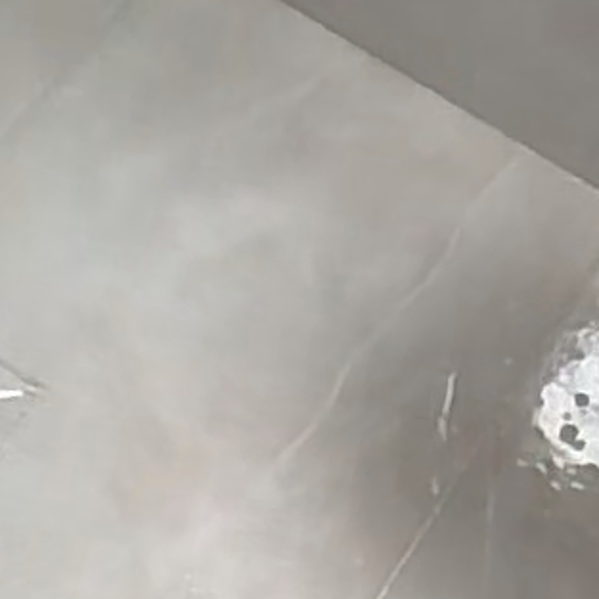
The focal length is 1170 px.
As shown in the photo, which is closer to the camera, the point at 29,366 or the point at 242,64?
the point at 29,366

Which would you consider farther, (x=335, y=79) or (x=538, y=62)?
(x=335, y=79)

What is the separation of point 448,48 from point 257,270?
21.3cm

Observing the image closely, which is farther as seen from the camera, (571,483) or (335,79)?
(335,79)

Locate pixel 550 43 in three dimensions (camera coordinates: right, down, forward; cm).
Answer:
(16.9, -17.3, 79.4)

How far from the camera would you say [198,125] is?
0.893 meters

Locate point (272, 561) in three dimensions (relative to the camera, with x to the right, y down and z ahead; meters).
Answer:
(-0.017, 0.172, 0.761)

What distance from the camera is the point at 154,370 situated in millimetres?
817

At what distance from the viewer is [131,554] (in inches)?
29.82

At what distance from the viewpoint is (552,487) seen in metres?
0.783

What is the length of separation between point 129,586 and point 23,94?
369 mm

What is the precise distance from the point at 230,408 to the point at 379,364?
111 millimetres

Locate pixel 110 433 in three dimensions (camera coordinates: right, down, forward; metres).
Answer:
(-0.127, 0.091, 0.791)

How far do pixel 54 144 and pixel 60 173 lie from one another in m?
0.023

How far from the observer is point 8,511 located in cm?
76.5

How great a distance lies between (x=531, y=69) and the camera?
82.6 cm

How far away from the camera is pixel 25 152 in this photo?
862 millimetres

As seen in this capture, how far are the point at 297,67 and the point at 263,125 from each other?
53mm

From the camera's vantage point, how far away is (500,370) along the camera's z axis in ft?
2.728

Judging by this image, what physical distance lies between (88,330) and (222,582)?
202 mm

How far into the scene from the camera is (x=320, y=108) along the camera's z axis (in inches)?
35.57
